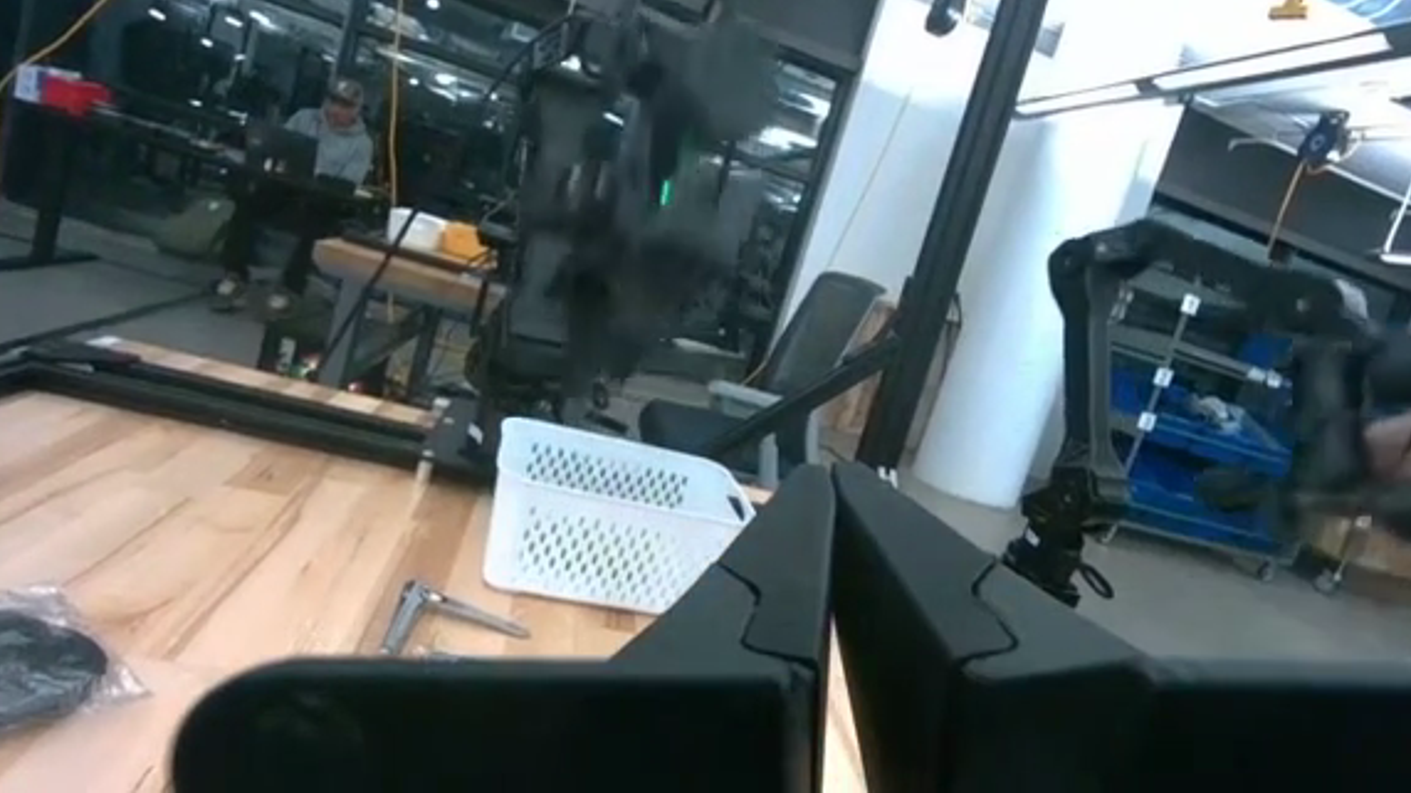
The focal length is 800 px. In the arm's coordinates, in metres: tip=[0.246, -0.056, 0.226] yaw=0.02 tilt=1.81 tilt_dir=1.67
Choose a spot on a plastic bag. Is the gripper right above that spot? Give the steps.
Plastic bag: at (48, 673)
Spot straight below the gripper: below the picture
Offset right in the picture ≈ -0.274 m
Offset up in the picture ≈ 0.230 m
Picture right, in the arm's axes = (cos(yaw), sin(yaw)) = (cos(0.02), sin(0.02)) = (1.000, 0.020)
Picture up, in the arm's axes = (-sin(yaw), cos(yaw)) = (-0.020, 1.000)
Move = offset right · picture right + offset up · picture up = -0.274 · (1.000, 0.020) + 0.230 · (-0.020, 1.000) = (-0.279, 0.225) m
New position = tip + move = (0.246, -0.056) + (-0.279, 0.225) = (-0.033, 0.169) m
Distance to move = √((-0.279)² + 0.225²) = 0.358 m
Lined up (within 0.02 m)? 0.358 ≥ 0.02, so no
